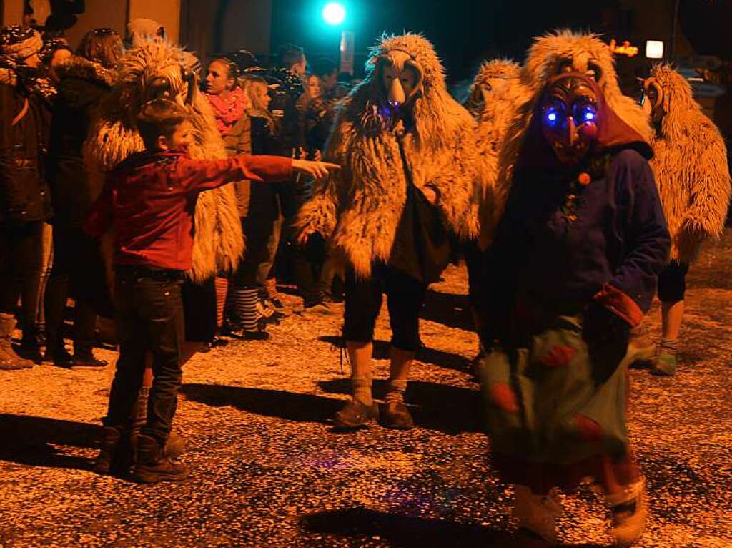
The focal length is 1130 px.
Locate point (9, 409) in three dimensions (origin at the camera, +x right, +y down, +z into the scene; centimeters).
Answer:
(-198, 75, 627)

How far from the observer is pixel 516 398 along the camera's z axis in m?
4.23

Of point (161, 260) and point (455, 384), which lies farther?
point (455, 384)

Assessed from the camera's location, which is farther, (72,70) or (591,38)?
(72,70)

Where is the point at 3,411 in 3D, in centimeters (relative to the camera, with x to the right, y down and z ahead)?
(-199, 76, 622)

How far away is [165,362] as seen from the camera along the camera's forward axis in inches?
203

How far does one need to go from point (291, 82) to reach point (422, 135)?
15.8 feet

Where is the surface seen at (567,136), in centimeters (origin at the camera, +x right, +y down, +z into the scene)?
(76, -52, 425)

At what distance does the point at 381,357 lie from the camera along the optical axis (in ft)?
27.2

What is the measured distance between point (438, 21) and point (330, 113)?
1397 cm

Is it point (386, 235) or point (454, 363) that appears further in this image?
point (454, 363)

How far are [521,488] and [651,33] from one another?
23.9 meters

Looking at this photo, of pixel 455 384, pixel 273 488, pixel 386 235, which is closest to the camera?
pixel 273 488

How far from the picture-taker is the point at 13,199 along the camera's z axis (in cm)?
707

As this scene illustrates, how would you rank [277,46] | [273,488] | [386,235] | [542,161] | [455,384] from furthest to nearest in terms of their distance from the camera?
[277,46]
[455,384]
[386,235]
[273,488]
[542,161]

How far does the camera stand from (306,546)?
179 inches

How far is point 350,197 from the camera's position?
6.31m

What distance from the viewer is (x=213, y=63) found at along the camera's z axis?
7805 millimetres

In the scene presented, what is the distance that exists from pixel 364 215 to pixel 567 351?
2.27m

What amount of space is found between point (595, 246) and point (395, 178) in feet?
7.06

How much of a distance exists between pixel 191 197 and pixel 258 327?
12.2ft

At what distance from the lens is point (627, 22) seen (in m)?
26.0

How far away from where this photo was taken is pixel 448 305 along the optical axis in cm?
1080
